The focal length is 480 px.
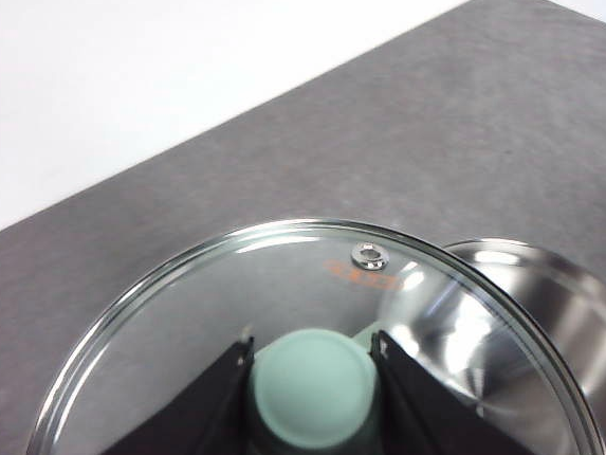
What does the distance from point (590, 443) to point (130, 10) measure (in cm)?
53.8

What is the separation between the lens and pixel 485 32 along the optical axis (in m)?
0.764

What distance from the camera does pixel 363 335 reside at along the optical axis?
0.154 metres

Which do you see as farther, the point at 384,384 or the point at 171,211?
the point at 171,211

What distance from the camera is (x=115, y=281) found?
1.638 ft

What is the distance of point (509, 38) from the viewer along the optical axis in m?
0.749

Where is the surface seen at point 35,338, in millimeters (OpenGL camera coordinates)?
(-253, -105, -462)

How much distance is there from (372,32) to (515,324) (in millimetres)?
677

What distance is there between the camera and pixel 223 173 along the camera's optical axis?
0.596 metres

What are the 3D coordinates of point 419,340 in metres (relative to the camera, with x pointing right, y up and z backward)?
(0.038, -0.037, -0.155)

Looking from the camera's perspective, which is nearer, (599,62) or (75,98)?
(75,98)

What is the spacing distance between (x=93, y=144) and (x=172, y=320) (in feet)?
1.549

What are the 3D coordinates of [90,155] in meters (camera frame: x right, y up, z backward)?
(-0.249, 0.085, -0.573)

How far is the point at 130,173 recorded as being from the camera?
23.91 inches

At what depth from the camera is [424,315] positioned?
0.159 metres

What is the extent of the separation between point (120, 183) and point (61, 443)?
1.632 feet

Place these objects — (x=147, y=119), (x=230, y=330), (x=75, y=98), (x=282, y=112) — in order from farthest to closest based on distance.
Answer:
(x=282, y=112), (x=147, y=119), (x=75, y=98), (x=230, y=330)

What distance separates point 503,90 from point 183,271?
0.623 meters

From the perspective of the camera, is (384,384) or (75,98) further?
(75,98)

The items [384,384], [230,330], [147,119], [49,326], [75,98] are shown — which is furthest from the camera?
[147,119]

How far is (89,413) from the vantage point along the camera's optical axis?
0.469ft

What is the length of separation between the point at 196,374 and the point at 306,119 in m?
0.540

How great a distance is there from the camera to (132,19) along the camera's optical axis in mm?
513
